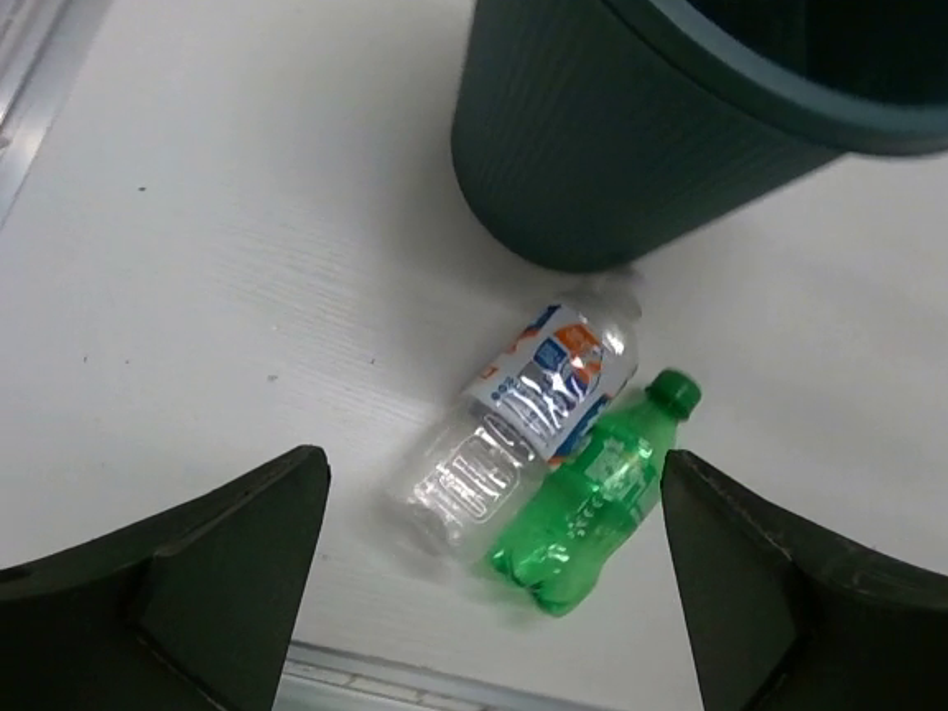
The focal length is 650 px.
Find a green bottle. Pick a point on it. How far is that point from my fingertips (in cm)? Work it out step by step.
Where the fingertips would meet: pixel (490, 462), depth ≈ 14.9 cm
Green bottle: pixel (598, 497), depth ≈ 34.6 cm
Ahead = object depth − fingertip depth = 34.6 − 14.9 = 19.7 cm
Right of the fingertips ≈ 5.0 cm
Down from the fingertips ≈ 4.1 cm
Total distance = √(ahead² + right² + down²) = √(19.7² + 5.0² + 4.1²) = 20.7 cm
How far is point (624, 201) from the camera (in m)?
0.281
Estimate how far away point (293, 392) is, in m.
0.365
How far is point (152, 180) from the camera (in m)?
0.359
